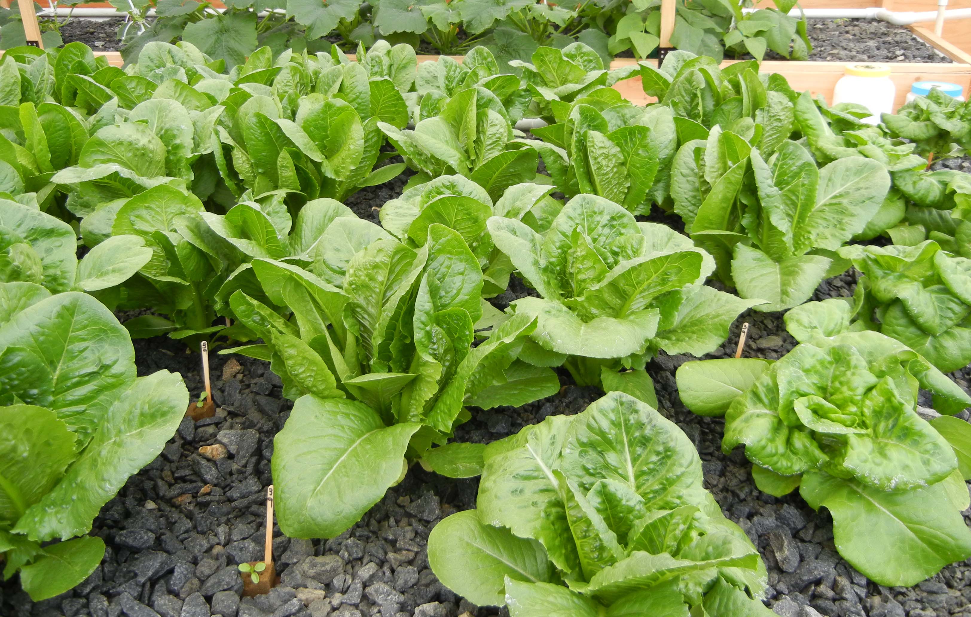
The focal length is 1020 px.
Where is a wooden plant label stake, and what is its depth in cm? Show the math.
Pixel: (267, 559)
Endpoints: (258, 595), (272, 485)
Apparent size = √((272 - 258)² + (595 - 485)²) = 111 px
Actual size ≈ 9.2 cm
Depth = focal length · actual size / apparent size = 1020 · 9.2 / 111 = 84.5 cm
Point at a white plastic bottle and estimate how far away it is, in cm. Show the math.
Pixel: (867, 88)
Endpoints: (841, 77), (892, 101)
Apparent size = √((892 - 841)² + (101 - 77)²) = 56 px
Actual size ≈ 9.2 cm
Depth = focal length · actual size / apparent size = 1020 · 9.2 / 56 = 167.6 cm
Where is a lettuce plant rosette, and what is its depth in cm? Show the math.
Pixel: (377, 365)
Endpoints: (313, 534), (429, 225)
Apparent size = √((429 - 313)² + (534 - 225)²) = 330 px
Actual size ≈ 28.8 cm
Depth = focal length · actual size / apparent size = 1020 · 28.8 / 330 = 89.0 cm
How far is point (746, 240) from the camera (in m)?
1.12
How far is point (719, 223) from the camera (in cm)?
111.8
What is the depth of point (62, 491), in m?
0.82
